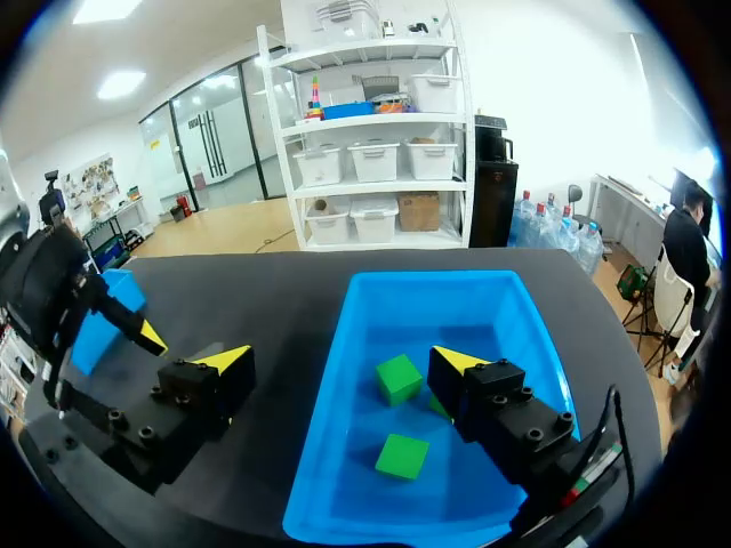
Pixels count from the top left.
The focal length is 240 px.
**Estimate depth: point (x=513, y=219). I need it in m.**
1.358

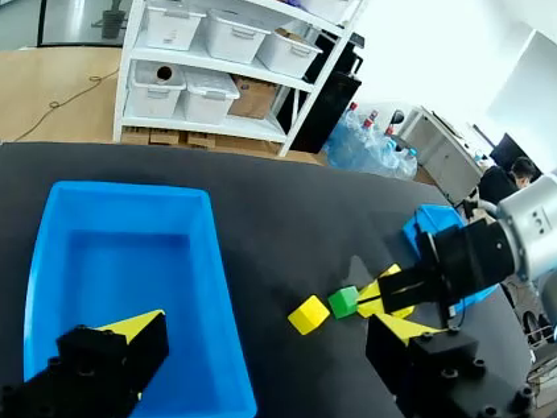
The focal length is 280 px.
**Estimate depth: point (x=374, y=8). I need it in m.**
1.611

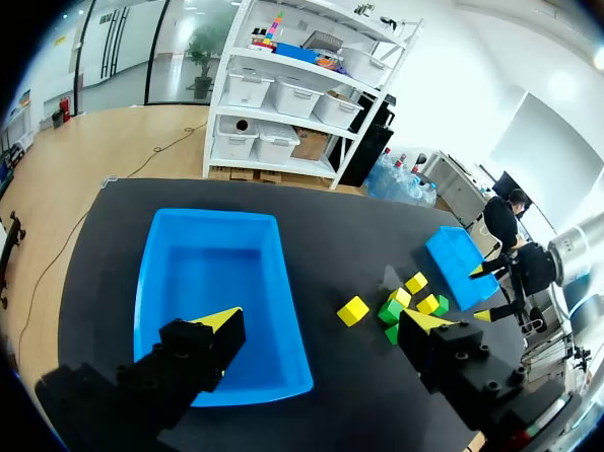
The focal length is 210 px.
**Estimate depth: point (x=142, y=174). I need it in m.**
1.230

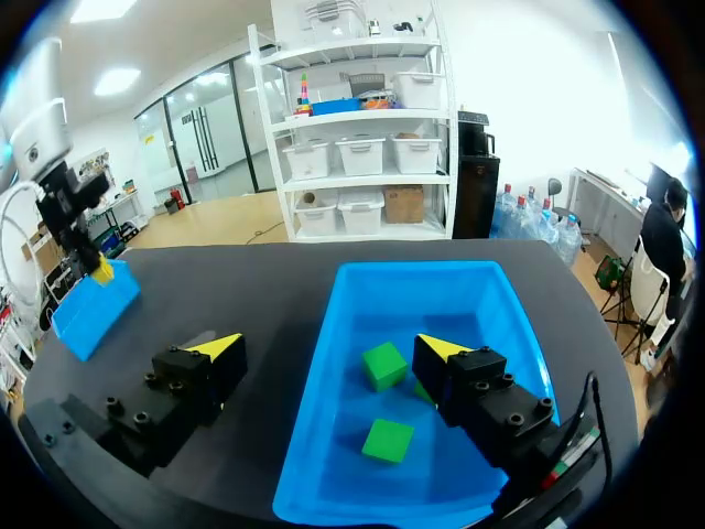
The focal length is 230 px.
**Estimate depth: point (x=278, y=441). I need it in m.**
0.152

